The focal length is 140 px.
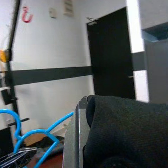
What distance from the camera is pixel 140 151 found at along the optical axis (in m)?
0.073

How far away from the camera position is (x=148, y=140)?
0.073m

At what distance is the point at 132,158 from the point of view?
7.4cm

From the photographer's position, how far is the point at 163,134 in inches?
2.90

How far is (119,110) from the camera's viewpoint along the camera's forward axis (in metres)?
0.068

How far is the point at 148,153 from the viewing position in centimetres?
7.3

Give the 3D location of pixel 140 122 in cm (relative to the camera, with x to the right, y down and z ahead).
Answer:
(2.8, 1.9, 7.1)

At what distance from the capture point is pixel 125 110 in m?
0.069

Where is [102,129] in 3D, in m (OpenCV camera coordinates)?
(0.008, 0.021, 0.066)

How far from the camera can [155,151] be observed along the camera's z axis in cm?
7.4
